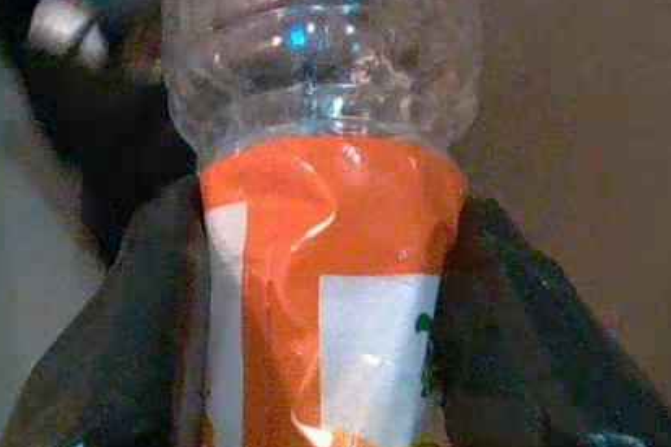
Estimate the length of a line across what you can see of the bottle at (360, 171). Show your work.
Physical span: about 3.6 cm
Opposite edges: (200, 171), (458, 171)
Span in the image = 458 - 200 = 258 px
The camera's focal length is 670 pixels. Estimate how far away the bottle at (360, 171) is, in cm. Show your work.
Depth = focal length * physical span / span in the image = 670 * 3.6 / 258 = 9.3 cm
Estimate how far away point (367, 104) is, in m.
0.089
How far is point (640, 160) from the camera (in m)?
0.517
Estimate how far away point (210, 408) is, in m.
0.084
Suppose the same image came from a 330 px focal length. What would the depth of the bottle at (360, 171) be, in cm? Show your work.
Depth = focal length * physical span / span in the image = 330 * 3.6 / 258 = 4.6 cm
